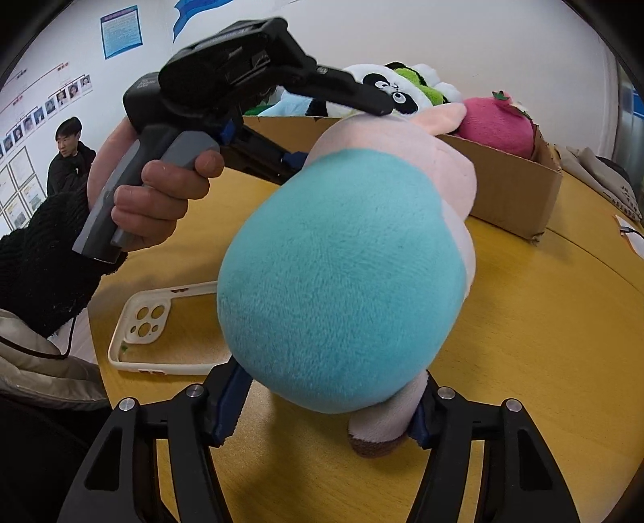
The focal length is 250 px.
<question>Give the pixel coordinates of a light blue plush. Write "can't see it" for anything that's not in the picture.</question>
<answer>[290, 105]</answer>
<question>Locate the white phone case and estimate the distance from the camera (cm). Write "can't see it" for anything that's not in the picture.</question>
<answer>[169, 330], 16 centimetres</answer>
<question>Where in the image do you see the plush pig, and how far from the camera (in cm)? Write "can't see it" for anything that's not in the picture.</question>
<answer>[342, 258], 6 centimetres</answer>
<question>distance pixel [298, 73] and pixel [185, 191]
Roughly is fine. Reply in plain English.</question>
<answer>As the crow flies, pixel [298, 73] to pixel [185, 191] is 9 centimetres.</answer>
